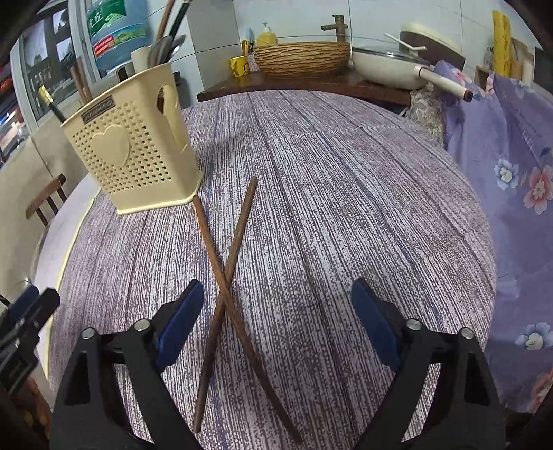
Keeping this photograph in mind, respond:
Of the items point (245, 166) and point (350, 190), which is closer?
point (350, 190)

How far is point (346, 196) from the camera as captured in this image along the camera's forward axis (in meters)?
0.210

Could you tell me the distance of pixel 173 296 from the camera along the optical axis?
0.511 ft

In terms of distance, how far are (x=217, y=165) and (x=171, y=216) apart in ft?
0.319

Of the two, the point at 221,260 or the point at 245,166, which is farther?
the point at 245,166

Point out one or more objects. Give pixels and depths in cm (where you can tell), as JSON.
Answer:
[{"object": "woven basin", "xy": [300, 56], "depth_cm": 53.5}, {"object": "purple floral cloth", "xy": [511, 165]}, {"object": "pan", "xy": [387, 69], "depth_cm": 44.5}]

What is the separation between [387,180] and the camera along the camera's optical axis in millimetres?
218

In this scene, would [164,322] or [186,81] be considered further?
[186,81]

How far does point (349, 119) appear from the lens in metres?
0.339

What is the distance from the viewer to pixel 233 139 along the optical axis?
324 mm

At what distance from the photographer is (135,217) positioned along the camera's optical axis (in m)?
0.230

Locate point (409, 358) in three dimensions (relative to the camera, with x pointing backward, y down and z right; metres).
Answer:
(-0.049, 0.045, 0.044)

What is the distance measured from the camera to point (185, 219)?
0.703ft

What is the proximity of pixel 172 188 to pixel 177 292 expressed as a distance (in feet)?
0.384

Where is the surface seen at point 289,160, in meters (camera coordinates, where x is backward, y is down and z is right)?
(-0.262, -0.080, 0.015)

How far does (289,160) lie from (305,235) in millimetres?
120

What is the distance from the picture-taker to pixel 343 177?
229 millimetres

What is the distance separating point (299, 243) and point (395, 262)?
83 mm
